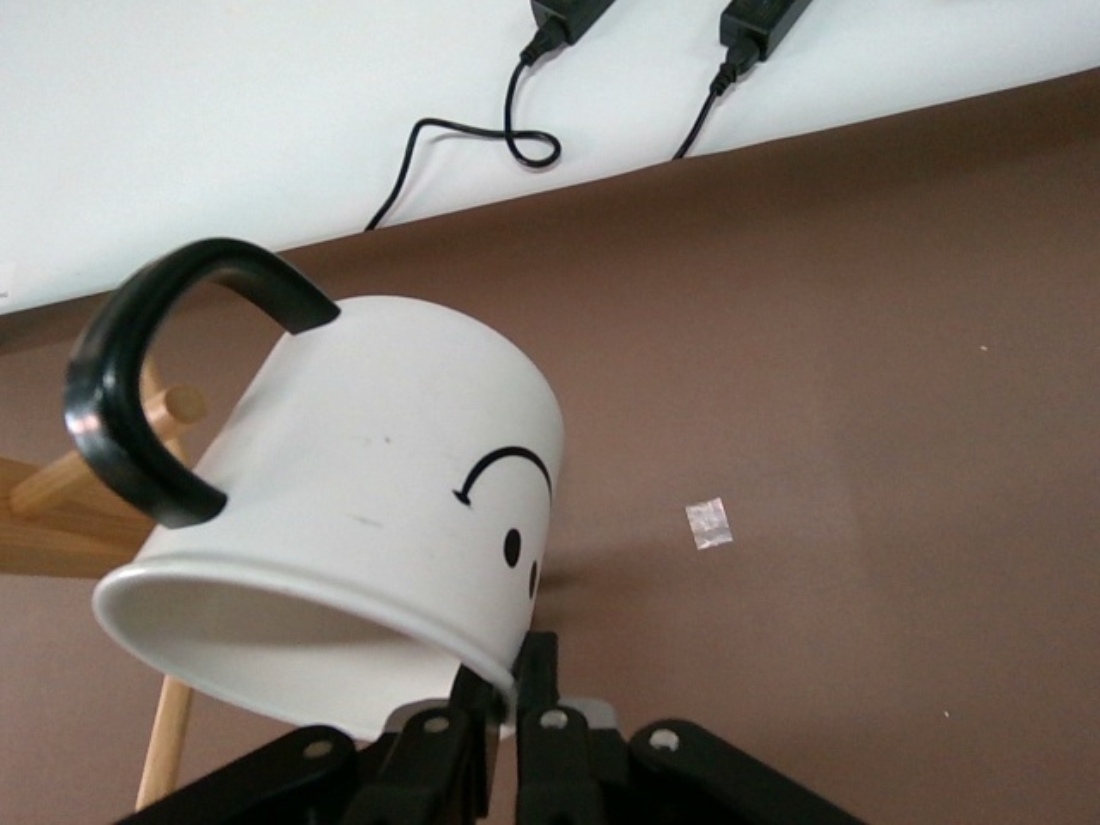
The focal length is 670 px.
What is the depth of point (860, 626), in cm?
40.8
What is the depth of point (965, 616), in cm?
39.9
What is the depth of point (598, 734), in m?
0.120
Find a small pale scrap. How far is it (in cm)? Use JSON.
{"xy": [708, 519], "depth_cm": 44.5}
